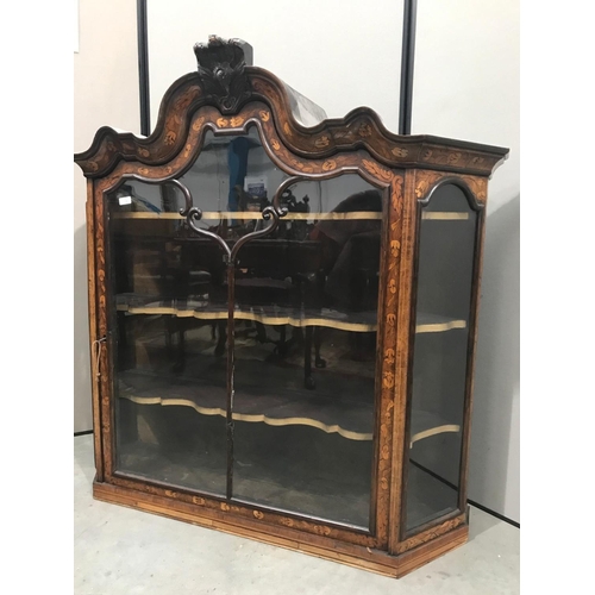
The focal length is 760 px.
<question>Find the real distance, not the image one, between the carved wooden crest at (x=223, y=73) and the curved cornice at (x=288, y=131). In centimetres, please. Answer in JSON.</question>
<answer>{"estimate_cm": 23}</answer>
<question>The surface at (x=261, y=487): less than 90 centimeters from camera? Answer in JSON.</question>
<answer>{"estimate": false}</answer>
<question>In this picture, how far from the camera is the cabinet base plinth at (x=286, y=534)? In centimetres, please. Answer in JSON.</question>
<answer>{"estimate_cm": 213}</answer>
